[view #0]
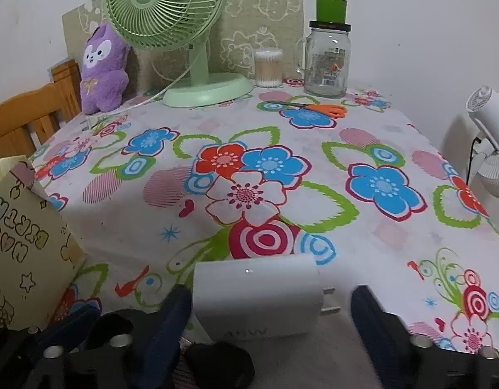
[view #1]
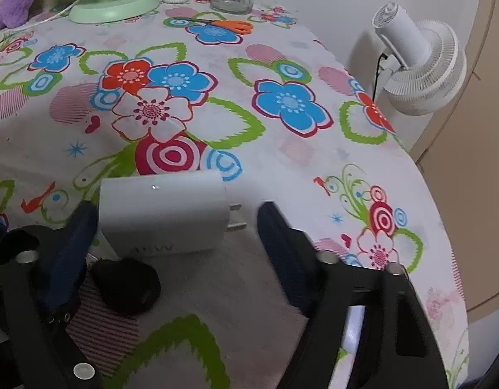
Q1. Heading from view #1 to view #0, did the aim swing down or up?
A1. up

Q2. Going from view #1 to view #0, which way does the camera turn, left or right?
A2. left

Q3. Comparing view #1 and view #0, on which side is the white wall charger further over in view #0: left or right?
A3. right

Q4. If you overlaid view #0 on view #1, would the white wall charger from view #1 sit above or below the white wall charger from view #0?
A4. above

